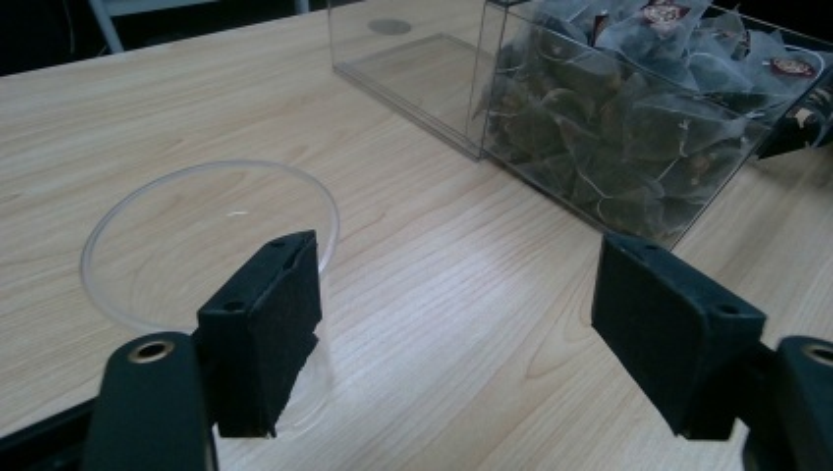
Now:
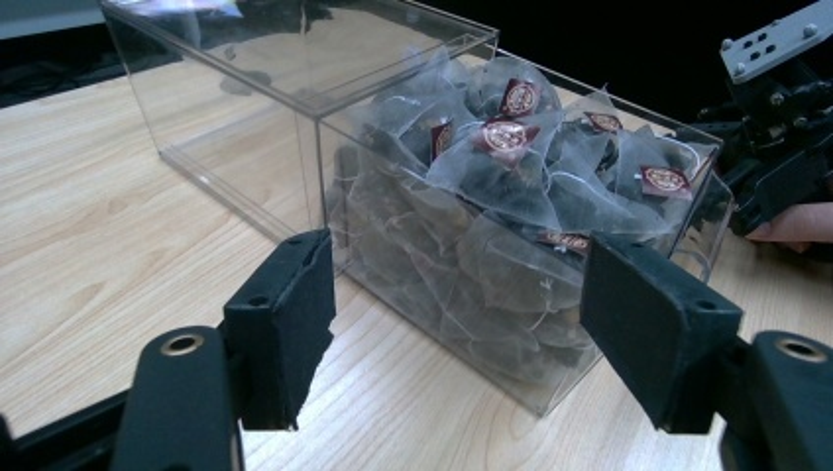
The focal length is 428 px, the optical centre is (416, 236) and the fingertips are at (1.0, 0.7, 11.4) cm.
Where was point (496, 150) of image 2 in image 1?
[654, 22]
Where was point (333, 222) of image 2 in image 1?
[488, 108]
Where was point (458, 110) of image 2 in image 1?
[614, 7]
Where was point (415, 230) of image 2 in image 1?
[566, 104]
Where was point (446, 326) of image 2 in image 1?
[580, 190]
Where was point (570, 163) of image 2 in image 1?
[708, 49]
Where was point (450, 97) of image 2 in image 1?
[603, 1]
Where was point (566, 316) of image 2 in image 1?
[692, 163]
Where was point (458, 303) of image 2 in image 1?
[594, 167]
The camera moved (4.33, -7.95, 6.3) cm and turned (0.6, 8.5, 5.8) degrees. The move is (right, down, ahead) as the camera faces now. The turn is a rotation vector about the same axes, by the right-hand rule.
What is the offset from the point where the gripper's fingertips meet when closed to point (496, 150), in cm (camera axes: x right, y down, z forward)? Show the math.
In image 1: (654, 22)
Lens distortion: small
With the camera's turn undone = (654, 22) rotated by (-0.6, -8.5, -5.8) degrees = (555, 23)
Parallax in y = 23 - 150 = -127 px
Pixels from centre = 23 - 236 = -213 px
Depth = (focal length * move down - pixels from centre * move ahead) / parallax = (428 * (-7.95) - (-213) * 6.3) / (-127) = (-3402.6 - (-1341.9)) / (-127) = -2060.7 / (-127) = 16.2 cm
Right of the camera = (x - centre x) * depth / focal length = (496 - 416) * 16.2 / 428 = 3.0 cm
Down from the camera = (y - centre y) * depth / focal length = (150 - 236) * 16.2 / 428 = -3.3 cm
From the fingertips = (right, down, depth) - fingertips = (3.0, -3.3, 16.2) - (1.0, 0.7, 11.4) = (2.0, -4.0, 4.8) cm
Would closing now pinch that exact spot? no
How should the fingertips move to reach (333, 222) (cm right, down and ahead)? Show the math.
In image 1: (488, 108)
Lens distortion: small
With the camera's turn undone = (488, 108) rotated by (-0.6, -8.5, -5.8) degrees = (411, 111)
Parallax in y = 111 - 222 = -111 px
Pixels from centre = 111 - 236 = -125 px
Depth = (focal length * move down - pixels from centre * move ahead) / parallax = (428 * (-7.95) - (-125) * 6.3) / (-111) = (-3402.6 - (-787.5)) / (-111) = -2615.1 / (-111) = 23.6 cm
Right of the camera = (x - centre x) * depth / focal length = (333 - 416) * 23.6 / 428 = -4.6 cm
Down from the camera = (y - centre y) * depth / focal length = (222 - 236) * 23.6 / 428 = -0.8 cm
From the fingertips = (right, down, depth) - fingertips = (-4.6, -0.8, 23.6) - (1.0, 0.7, 11.4) = (-5.6, -1.5, 12.2) cm
Would closing now pinch that exact spot? no
